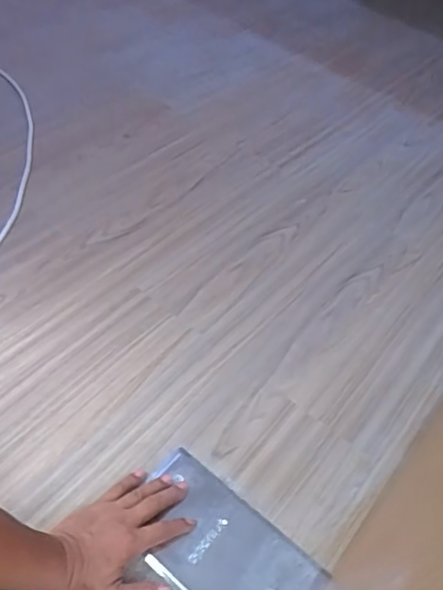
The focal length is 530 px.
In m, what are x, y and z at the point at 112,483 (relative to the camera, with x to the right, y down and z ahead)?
(-0.132, 0.229, 0.643)

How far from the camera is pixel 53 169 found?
3.340 feet

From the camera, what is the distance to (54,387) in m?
0.723

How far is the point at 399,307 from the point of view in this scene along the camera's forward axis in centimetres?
89.7

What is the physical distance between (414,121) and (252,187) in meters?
0.525

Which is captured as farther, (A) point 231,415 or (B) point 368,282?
(B) point 368,282

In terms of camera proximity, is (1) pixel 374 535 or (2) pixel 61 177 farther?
(2) pixel 61 177

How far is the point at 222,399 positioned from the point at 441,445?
298 mm

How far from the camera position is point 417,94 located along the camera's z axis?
1.388m

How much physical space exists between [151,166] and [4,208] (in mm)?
289

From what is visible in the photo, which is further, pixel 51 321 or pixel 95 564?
pixel 51 321

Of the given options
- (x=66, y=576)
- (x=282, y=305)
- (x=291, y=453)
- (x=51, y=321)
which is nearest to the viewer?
(x=66, y=576)

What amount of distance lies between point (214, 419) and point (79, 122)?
761 millimetres

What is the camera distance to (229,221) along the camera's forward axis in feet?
3.210

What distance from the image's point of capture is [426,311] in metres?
0.899

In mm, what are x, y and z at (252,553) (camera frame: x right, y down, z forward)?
(36, 300, 610)

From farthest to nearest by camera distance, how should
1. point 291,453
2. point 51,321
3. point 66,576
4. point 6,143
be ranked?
1. point 6,143
2. point 51,321
3. point 291,453
4. point 66,576

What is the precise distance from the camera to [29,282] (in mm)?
835

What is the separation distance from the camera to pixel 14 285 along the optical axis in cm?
82.7

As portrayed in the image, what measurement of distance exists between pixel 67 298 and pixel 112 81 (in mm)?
667

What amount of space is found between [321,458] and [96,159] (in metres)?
0.720

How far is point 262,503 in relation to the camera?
2.138ft

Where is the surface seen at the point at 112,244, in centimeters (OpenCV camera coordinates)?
(-18.6, -8.6, 90.8)
